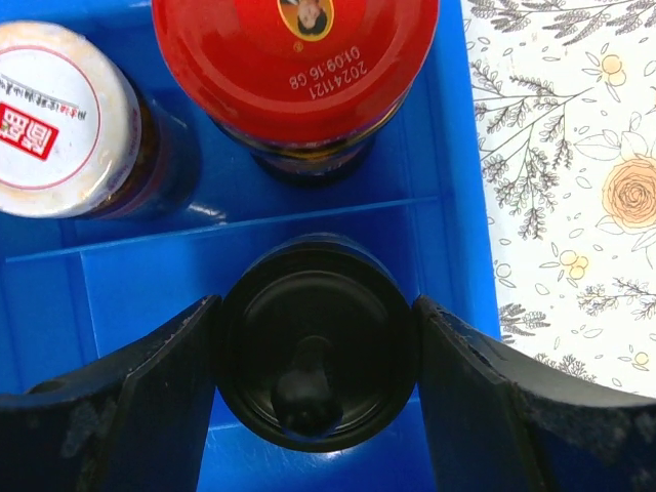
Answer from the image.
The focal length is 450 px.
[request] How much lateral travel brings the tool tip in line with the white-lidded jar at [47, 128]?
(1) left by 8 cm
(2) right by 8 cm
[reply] 1
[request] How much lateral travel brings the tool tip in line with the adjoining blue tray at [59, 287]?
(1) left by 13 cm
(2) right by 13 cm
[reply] 1
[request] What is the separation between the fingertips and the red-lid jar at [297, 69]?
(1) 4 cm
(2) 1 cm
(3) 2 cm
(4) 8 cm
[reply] 4
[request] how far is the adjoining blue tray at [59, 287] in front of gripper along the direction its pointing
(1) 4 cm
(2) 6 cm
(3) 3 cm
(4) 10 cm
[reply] 1
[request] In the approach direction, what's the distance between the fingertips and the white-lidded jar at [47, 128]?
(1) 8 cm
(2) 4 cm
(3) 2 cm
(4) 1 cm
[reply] 2
